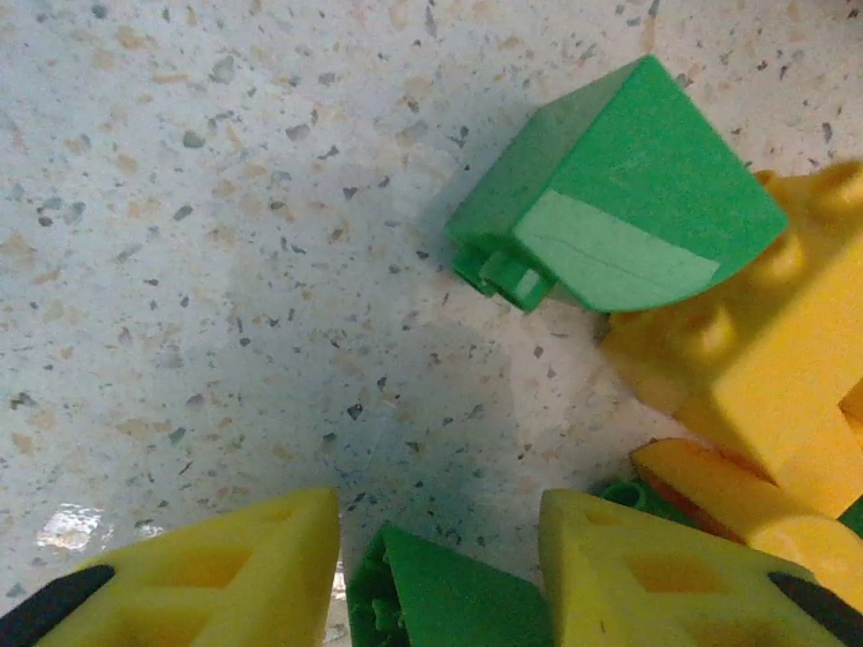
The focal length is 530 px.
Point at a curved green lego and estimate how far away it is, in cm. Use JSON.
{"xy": [620, 189], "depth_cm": 6.5}
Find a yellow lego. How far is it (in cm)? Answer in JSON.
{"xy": [769, 364], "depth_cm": 7.6}
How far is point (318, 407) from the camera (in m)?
0.094
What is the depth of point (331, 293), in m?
0.091
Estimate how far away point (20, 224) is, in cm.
7.8
